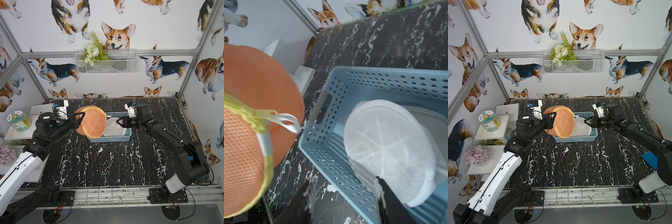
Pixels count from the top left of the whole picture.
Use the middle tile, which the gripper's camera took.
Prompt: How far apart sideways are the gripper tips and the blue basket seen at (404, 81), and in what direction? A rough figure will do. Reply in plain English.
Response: 0.11m right, approximately.

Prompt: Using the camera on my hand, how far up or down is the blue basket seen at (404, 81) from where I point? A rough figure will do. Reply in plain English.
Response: Looks like 0.03m up.

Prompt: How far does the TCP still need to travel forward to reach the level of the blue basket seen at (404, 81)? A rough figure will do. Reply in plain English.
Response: About 0.17m, forward only.

